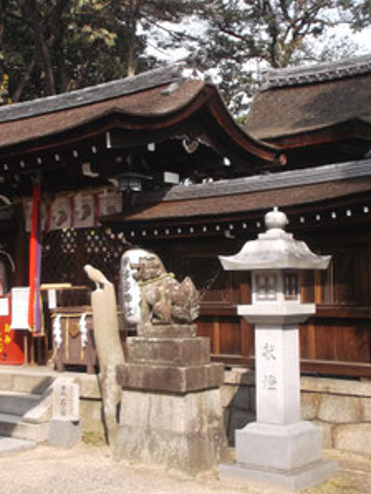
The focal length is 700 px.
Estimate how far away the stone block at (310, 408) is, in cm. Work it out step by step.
Edges: (310, 393), (310, 421)
Real size: about 38.3 cm
Size in the image = 421 - 393 = 28 px
Distance = focal length * real size / size in the image = 700 * 38.3 / 28 = 957.5 cm
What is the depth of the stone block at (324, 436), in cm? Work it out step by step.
Edges: (317, 419), (330, 448)
Real size: about 42.0 cm
Size in the image = sqrt((330 - 317)^2 + (448 - 419)^2) = 32 px
Distance = focal length * real size / size in the image = 700 * 42.0 / 32 = 918.8 cm
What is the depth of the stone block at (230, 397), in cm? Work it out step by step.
Edges: (228, 384), (228, 406)
Real size: about 31.9 cm
Size in the image = 406 - 384 = 22 px
Distance = focal length * real size / size in the image = 700 * 31.9 / 22 = 1015.0 cm
